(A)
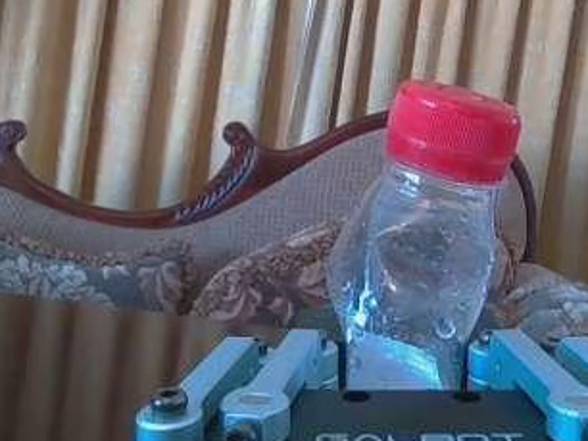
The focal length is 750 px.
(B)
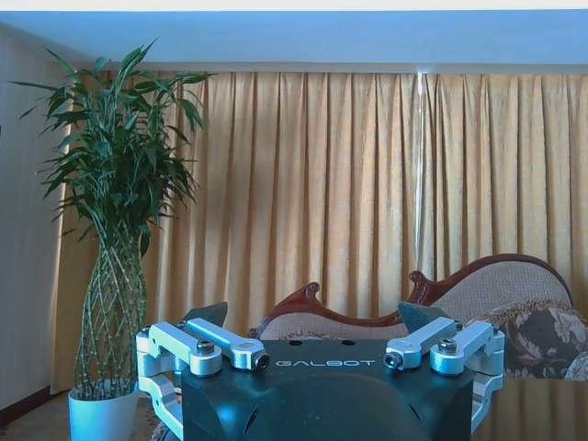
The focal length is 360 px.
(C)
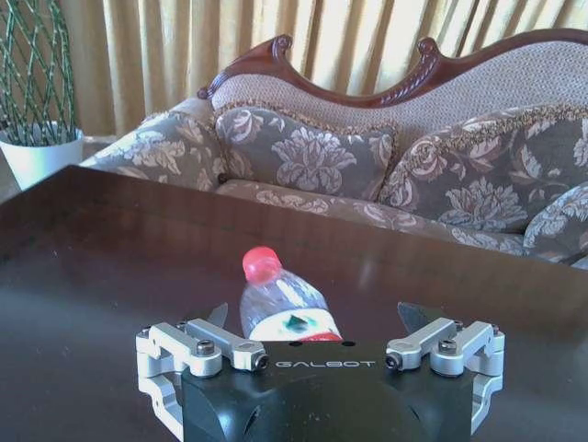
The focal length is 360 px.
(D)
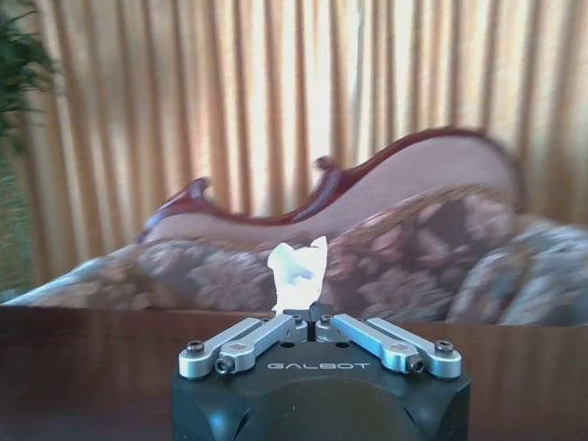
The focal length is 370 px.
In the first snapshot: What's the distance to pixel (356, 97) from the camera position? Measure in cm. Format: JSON {"estimate_cm": 248}
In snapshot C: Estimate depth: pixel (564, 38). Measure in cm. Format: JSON {"estimate_cm": 133}
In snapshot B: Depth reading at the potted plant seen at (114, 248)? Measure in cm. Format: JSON {"estimate_cm": 184}
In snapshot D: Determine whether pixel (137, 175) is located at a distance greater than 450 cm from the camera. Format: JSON {"estimate": false}
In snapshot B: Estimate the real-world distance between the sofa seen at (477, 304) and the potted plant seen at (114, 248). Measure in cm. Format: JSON {"estimate_cm": 188}
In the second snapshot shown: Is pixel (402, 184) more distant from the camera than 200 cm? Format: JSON {"estimate": true}
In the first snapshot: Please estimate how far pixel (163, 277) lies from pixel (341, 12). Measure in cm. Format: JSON {"estimate_cm": 113}
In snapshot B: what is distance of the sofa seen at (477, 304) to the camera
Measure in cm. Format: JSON {"estimate_cm": 184}
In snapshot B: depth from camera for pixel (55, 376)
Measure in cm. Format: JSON {"estimate_cm": 249}
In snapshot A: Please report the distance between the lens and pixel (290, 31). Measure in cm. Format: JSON {"estimate_cm": 241}
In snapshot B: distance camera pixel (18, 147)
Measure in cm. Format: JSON {"estimate_cm": 219}
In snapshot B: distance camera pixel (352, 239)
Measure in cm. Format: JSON {"estimate_cm": 250}
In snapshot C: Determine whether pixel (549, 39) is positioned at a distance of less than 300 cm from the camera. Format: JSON {"estimate": true}
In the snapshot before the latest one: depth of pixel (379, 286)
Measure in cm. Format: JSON {"estimate_cm": 37}
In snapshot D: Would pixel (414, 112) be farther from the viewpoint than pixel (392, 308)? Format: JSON {"estimate": true}
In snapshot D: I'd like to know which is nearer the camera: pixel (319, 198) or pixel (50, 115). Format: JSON {"estimate": "pixel (319, 198)"}
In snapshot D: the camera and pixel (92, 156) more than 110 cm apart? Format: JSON {"estimate": true}
